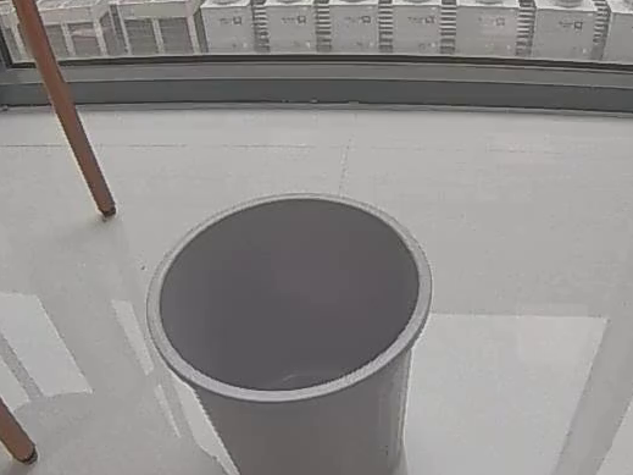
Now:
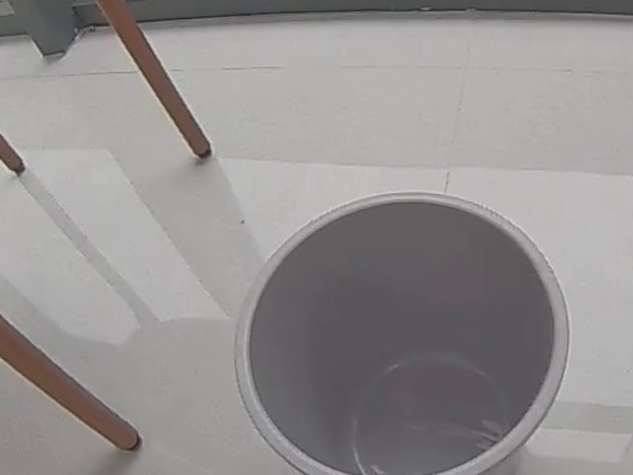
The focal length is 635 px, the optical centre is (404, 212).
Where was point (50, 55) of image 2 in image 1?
out of view
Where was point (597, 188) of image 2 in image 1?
[462, 238]
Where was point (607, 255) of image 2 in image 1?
[473, 289]
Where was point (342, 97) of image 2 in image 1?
[237, 169]
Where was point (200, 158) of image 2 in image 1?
[104, 215]
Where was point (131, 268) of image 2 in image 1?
[34, 306]
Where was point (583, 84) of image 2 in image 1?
[450, 160]
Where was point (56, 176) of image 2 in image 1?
out of view
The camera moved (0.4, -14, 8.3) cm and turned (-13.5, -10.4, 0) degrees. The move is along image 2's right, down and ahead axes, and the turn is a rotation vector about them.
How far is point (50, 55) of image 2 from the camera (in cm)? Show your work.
In image 1: out of view, so can't triangulate
Estimated depth ≈ 110.5 cm
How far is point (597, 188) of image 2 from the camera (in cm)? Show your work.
In image 1: (462, 238)
Lens distortion: small
With the camera's turn undone = (462, 238) rotated by (13.5, 10.4, 0) degrees = (584, 85)
Shift in y = 85 − 188 = -103 px
Pixels from centre = 85 − 212 = -127 px
Depth = (focal length × move down − pixels from centre × move ahead) / shift = (635 × (-14) − (-127) × 8.3) / (-103) = (-8890 − (-1054.1)) / (-103) = -7835.9 / (-103) = 76.1 cm
